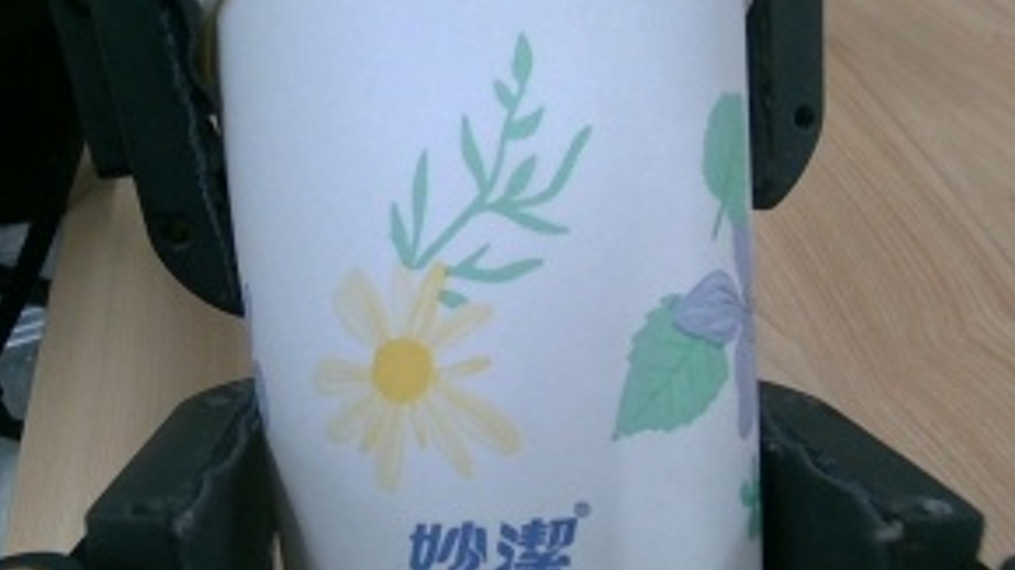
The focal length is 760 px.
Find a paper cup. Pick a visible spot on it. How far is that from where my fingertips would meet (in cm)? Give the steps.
Where the fingertips would meet: pixel (492, 435), depth ≈ 11.2 cm
Paper cup: pixel (488, 120), depth ≈ 6.4 cm
Forward = object depth - fingertip depth = 6.4 - 11.2 = -4.8 cm
Right of the fingertips ≈ -0.4 cm
Down from the fingertips ≈ -2.9 cm
Distance = sqrt(forward^2 + right^2 + down^2) = sqrt((-4.8)^2 + (-0.4)^2 + (-2.9)^2) = 5.6 cm
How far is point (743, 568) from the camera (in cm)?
7.8
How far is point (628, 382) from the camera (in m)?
0.07
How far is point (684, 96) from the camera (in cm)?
6.8
